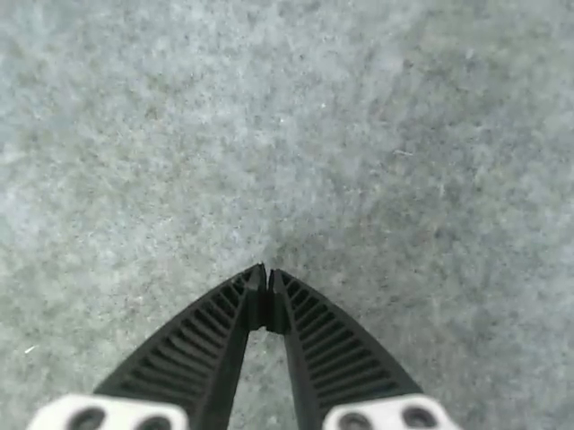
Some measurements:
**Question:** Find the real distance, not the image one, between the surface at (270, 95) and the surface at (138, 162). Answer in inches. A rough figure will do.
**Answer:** roughly 2 inches

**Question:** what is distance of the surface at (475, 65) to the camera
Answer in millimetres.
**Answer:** roughly 132 millimetres

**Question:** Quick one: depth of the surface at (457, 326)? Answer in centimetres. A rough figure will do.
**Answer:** roughly 13 centimetres

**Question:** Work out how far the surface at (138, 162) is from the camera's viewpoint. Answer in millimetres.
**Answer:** roughly 140 millimetres

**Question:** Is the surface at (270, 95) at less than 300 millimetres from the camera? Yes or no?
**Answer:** yes

